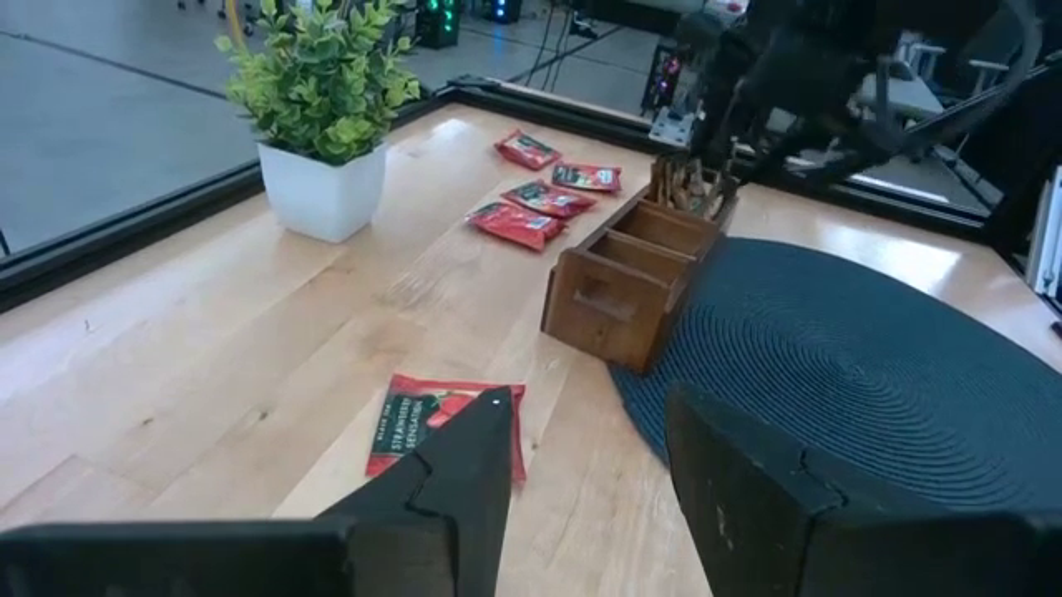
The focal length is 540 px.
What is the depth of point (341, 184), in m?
0.377
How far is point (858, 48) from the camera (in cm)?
31.4
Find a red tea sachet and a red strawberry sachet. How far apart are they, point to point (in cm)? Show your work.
Red tea sachet: pixel (528, 151), depth ~ 62.3 cm
Red strawberry sachet: pixel (584, 176), depth ~ 60.2 cm
Offset across the image ~ 7.2 cm
Depth offset = 62.3 - 60.2 = 2.1 cm
Straight-line distance = sqrt(offset across the image**2 + depth offset**2) = sqrt(7.2**2 + 2.1**2) = 7.5 cm
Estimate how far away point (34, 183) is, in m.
1.988
